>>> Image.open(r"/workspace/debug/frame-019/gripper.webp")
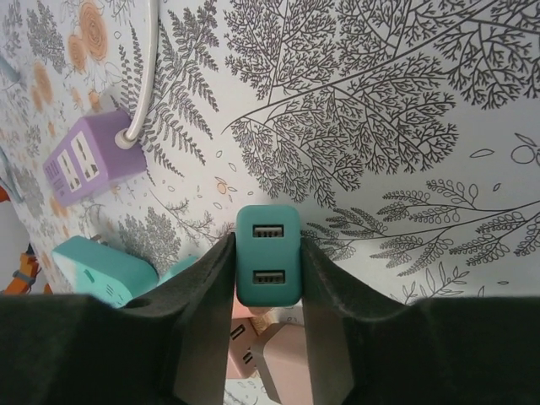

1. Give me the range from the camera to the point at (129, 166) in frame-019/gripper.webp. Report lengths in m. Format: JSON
{"answer_m": 0.247}
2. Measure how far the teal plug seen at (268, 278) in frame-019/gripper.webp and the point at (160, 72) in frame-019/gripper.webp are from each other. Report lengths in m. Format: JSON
{"answer_m": 0.150}
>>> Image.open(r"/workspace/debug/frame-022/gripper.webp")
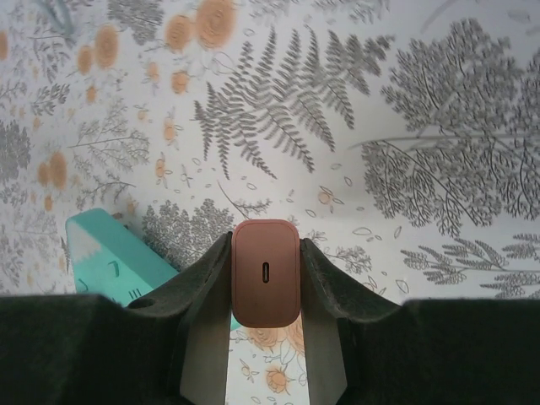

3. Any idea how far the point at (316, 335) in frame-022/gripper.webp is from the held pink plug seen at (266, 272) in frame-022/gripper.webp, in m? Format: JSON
{"answer_m": 0.042}
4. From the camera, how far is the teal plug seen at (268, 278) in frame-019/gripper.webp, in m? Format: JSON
{"answer_m": 0.129}
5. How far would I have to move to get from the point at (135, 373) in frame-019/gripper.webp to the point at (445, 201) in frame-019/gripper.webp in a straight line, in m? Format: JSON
{"answer_m": 0.112}
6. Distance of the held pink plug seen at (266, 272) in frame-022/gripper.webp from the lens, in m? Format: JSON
{"answer_m": 0.134}
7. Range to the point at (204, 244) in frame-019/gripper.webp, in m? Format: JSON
{"answer_m": 0.238}
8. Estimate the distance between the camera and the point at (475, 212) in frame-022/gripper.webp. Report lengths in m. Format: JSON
{"answer_m": 0.169}
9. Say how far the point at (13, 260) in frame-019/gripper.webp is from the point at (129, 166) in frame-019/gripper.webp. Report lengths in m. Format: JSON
{"answer_m": 0.717}
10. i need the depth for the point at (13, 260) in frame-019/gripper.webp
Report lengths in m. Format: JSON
{"answer_m": 0.751}
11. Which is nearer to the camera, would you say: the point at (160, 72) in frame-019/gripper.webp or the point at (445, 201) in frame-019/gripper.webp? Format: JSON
{"answer": "point at (445, 201) in frame-019/gripper.webp"}
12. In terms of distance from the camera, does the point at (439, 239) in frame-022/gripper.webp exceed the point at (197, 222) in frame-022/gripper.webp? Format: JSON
{"answer": false}
